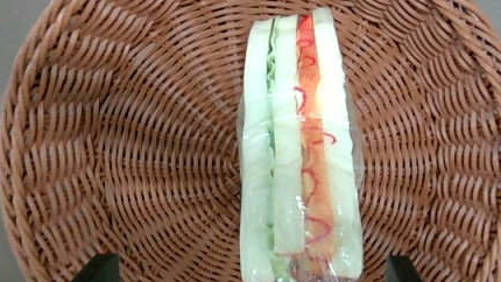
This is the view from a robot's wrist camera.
The sandwich at pixel column 298, row 153 and the basket at pixel column 125, row 135, which one is more close to the robot fingers? The sandwich is the closer one.
